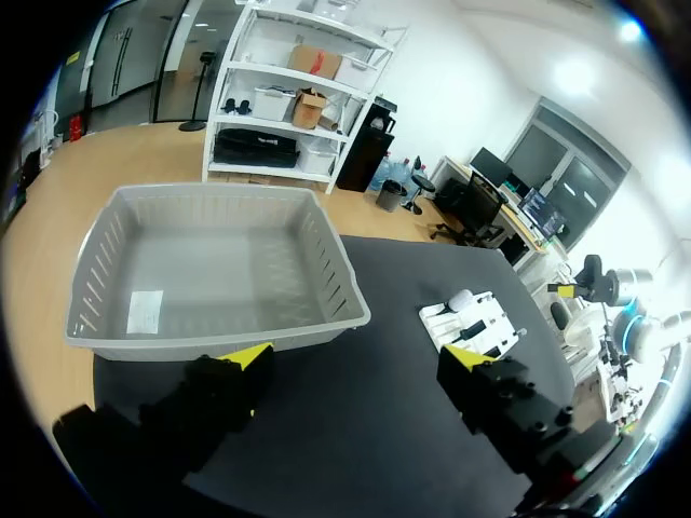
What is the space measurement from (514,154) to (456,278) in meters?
3.35

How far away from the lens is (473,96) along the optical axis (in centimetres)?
190.8

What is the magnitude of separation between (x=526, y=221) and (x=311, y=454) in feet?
9.51

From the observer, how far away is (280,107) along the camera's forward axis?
4.150 feet

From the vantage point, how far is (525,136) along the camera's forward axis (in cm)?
226.8

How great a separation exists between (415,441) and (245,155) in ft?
6.49

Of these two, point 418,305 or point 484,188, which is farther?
point 484,188

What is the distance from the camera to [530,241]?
1737 millimetres

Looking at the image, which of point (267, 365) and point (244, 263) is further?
point (244, 263)

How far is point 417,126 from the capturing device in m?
2.13

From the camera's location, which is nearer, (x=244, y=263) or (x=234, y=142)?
(x=244, y=263)

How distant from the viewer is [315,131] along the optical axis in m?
1.52

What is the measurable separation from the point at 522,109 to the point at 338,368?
390.8 cm

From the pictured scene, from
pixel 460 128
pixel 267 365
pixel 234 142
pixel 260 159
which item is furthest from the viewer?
pixel 460 128

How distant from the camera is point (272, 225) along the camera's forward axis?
1.213 feet

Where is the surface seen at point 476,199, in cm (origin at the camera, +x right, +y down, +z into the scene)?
(114.9, -61.7, 188.5)

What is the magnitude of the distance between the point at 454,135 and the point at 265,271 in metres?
2.93

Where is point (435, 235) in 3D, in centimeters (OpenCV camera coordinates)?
(86.4, -30.4, 234.8)

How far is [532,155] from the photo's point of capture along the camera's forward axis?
223.4 centimetres

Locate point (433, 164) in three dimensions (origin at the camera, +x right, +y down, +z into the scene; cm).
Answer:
(100.6, -128.9, 262.9)

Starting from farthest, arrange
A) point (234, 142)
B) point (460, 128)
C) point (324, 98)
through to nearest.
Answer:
point (460, 128), point (234, 142), point (324, 98)

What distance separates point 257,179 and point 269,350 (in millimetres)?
1963

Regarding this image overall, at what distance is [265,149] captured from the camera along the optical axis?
157.4 centimetres
